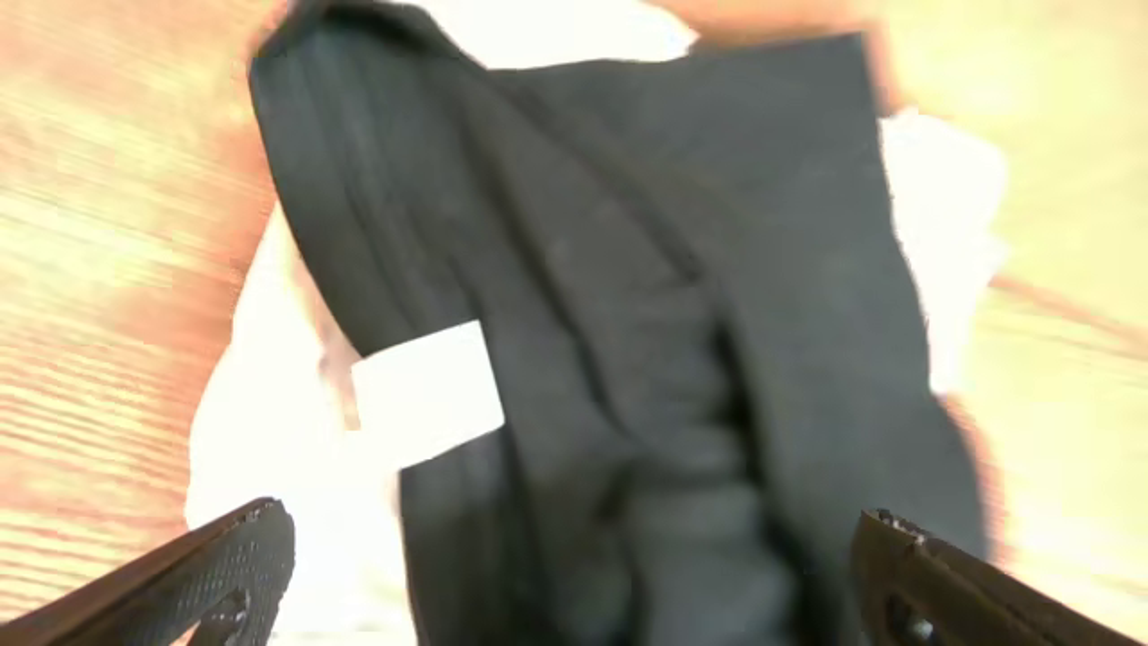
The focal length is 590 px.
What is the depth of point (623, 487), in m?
0.151
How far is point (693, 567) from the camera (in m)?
0.147
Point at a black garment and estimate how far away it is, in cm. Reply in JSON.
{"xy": [628, 209], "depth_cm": 15.3}
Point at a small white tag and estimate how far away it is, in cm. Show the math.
Pixel: (427, 402)
Edge pixels: (362, 418), (491, 376)
Apparent size = sqrt((491 - 362)^2 + (418 - 376)^2) = 136 px
Actual size ≈ 3.2 cm
Depth = focal length * actual size / apparent size = 590 * 3.2 / 136 = 13.9 cm
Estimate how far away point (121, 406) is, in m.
0.230
